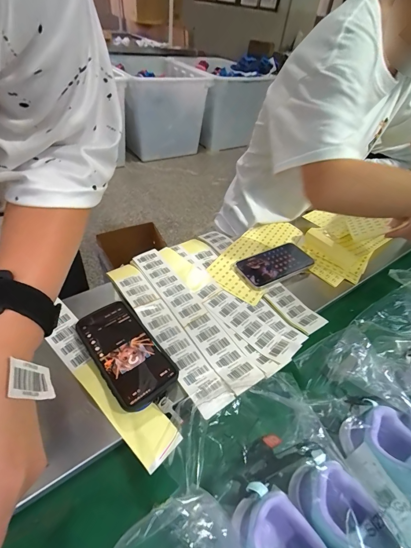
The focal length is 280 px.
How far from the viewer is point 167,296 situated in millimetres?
478

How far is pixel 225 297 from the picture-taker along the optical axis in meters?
0.49

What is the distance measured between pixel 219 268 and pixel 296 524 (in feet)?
1.23

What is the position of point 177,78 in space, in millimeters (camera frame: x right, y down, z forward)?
(-228, -1610, 2286)

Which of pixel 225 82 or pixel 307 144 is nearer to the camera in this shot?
pixel 307 144

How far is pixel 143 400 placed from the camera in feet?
1.13

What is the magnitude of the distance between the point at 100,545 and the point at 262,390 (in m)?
0.23

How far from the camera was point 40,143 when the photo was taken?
229mm

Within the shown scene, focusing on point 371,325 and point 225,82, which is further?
point 225,82

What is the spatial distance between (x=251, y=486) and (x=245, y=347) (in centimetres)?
17.6

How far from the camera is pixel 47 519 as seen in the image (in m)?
0.29

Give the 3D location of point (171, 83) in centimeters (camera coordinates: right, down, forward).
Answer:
(-27.6, -155.4, 225.8)

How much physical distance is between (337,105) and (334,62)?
0.212 ft

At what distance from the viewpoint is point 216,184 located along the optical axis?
2228 mm

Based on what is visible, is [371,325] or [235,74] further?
[235,74]

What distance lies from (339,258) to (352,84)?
0.989ft

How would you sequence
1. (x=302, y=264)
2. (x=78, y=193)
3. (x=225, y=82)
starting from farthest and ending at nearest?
(x=225, y=82)
(x=302, y=264)
(x=78, y=193)

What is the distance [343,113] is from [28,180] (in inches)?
17.43

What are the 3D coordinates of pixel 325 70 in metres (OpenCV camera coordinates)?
(0.190, -0.323, 0.441)

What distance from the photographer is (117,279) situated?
1.605 feet

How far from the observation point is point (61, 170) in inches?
9.58

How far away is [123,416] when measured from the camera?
34.6cm

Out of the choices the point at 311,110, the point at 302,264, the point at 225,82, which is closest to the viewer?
the point at 311,110
